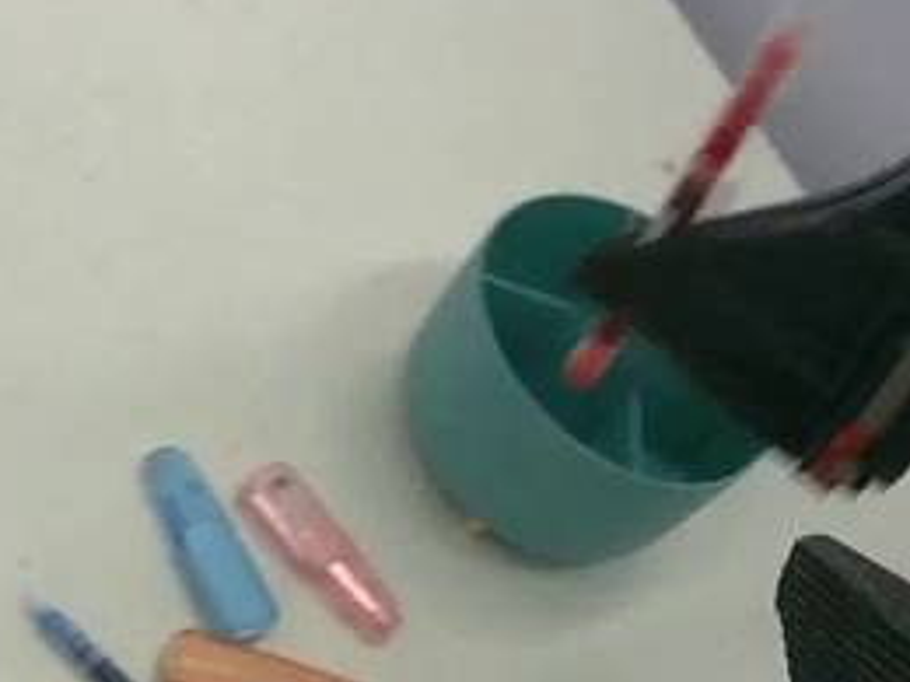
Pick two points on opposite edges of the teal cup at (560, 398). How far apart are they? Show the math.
True size ≈ 14.3 cm
Edge pixels: (483, 246), (637, 548)
Size in pixels = √((637 - 483)² + (548 - 246)²) = 339 px
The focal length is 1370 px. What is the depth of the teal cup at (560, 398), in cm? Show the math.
Depth = focal length · true size / size in pixels = 1370 · 14.3 / 339 = 57.8 cm
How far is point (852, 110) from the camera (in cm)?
88.0
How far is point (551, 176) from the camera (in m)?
0.761
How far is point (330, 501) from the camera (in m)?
0.577
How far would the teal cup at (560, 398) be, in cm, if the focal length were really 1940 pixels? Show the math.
Depth = focal length · true size / size in pixels = 1940 · 14.3 / 339 = 81.8 cm
